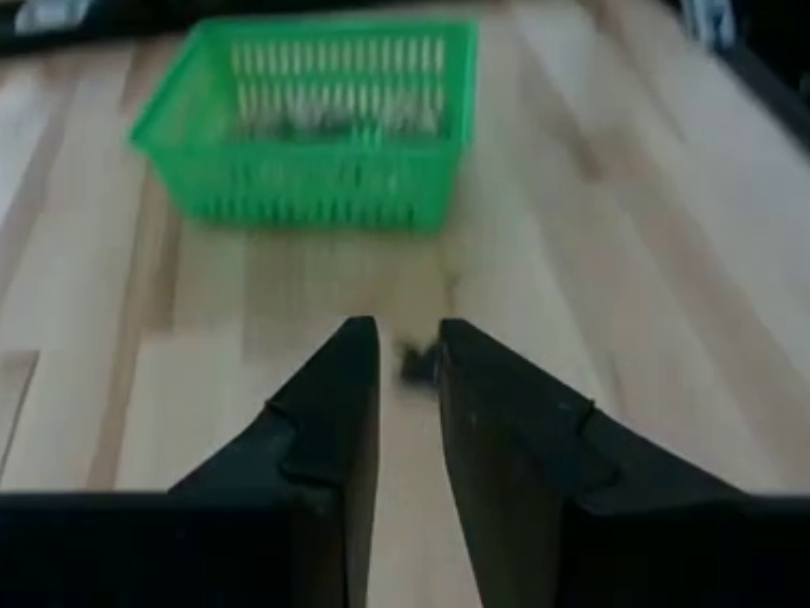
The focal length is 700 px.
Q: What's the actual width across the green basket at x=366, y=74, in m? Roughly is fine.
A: 0.15 m
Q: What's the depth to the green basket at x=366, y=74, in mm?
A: 380 mm
